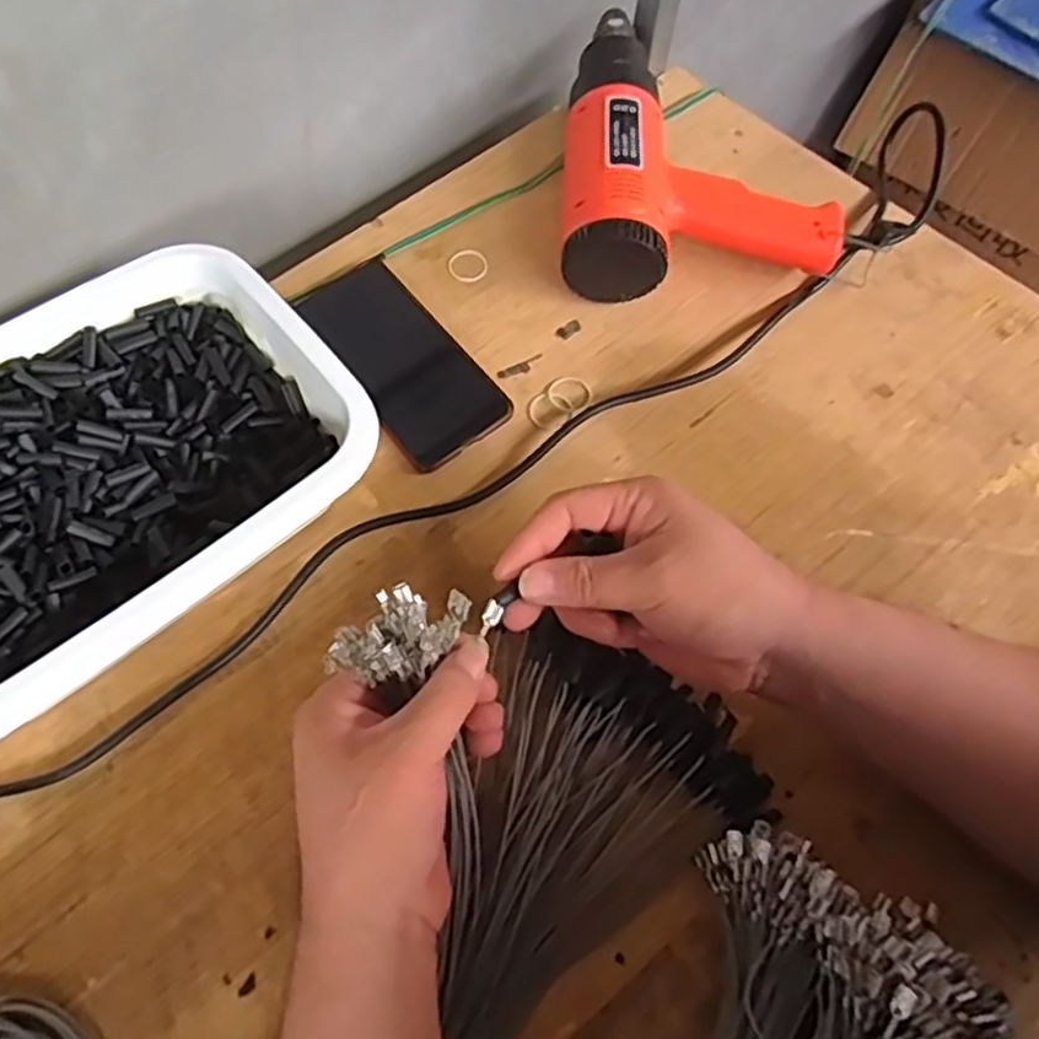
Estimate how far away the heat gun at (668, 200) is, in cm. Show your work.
Opposite edges: (620, 9), (620, 303)
True span ≈ 22.1 cm
Span in pixels = 303 - 9 = 294 px
Focal length ≈ 810 px
Depth = focal length · true span / span in pixels = 810 · 22.1 / 294 = 60.9 cm
